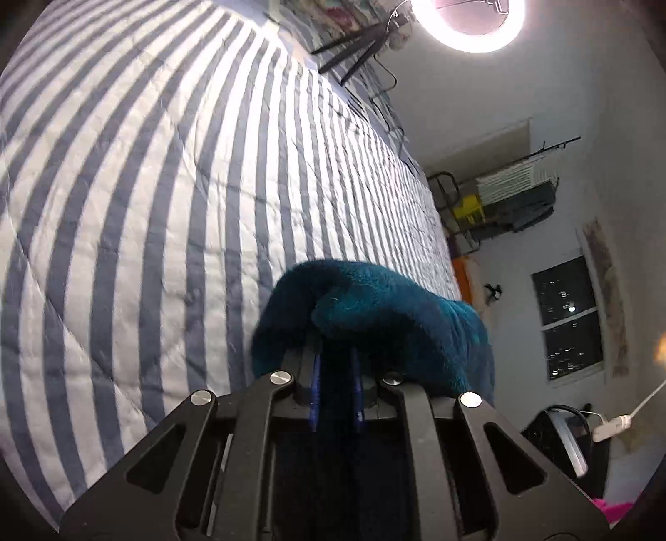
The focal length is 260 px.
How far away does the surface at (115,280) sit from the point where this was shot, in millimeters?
Maybe 74 mm.
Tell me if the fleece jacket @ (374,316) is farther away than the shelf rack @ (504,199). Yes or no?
no
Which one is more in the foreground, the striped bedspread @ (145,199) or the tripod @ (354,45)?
Should be the striped bedspread.
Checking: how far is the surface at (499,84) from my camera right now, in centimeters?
124 cm or so.
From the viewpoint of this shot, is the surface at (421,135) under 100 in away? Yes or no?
yes
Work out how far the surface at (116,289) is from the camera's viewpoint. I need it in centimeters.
7 cm, roughly.
